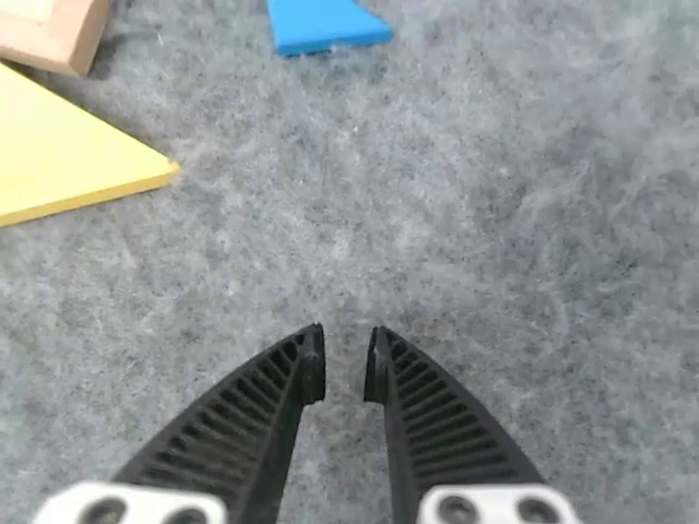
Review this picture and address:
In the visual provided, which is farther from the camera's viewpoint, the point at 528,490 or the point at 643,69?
the point at 643,69

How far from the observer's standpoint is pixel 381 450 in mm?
135

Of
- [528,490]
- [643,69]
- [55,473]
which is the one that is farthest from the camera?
[643,69]

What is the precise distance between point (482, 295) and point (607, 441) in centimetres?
5.4

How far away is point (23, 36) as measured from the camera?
141 millimetres

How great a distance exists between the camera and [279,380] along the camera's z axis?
10.9cm

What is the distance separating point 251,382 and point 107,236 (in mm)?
67

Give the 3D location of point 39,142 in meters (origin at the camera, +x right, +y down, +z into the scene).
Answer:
(-0.088, -0.033, 0.135)

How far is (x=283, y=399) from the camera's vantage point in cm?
10.0

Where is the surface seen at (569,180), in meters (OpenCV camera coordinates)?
(0.063, -0.025, 0.149)

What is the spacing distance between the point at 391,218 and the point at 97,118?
86 millimetres

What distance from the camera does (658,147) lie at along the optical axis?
152 mm

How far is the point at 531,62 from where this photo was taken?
0.15 m

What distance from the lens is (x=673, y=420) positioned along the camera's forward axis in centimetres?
14.1

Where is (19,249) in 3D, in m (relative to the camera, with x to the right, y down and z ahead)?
(-0.094, -0.004, 0.137)

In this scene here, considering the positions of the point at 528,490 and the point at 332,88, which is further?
the point at 332,88

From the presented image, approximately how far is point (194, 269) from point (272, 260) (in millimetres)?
22

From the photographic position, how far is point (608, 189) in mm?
149

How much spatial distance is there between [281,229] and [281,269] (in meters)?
0.01

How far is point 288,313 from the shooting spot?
0.14 metres

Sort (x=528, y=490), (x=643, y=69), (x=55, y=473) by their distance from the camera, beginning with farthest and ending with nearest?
1. (x=643, y=69)
2. (x=55, y=473)
3. (x=528, y=490)

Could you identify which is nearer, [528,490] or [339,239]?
[528,490]

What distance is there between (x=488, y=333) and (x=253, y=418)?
0.243 ft
